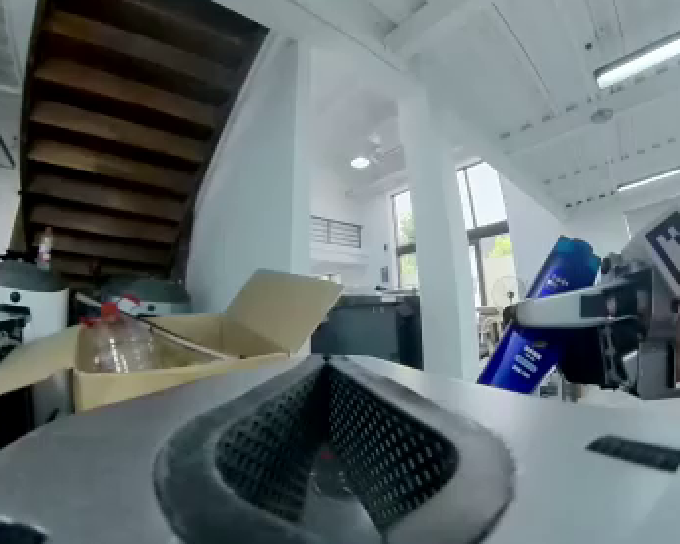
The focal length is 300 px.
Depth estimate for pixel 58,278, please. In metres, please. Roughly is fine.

Approximately 1.18 m

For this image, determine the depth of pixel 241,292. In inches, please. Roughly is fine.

Approximately 50 in

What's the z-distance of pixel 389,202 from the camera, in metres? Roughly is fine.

Approximately 6.95 m

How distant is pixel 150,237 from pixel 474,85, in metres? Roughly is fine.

Approximately 2.96 m

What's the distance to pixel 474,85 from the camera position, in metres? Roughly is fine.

Approximately 2.05 m

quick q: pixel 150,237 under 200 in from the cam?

Yep

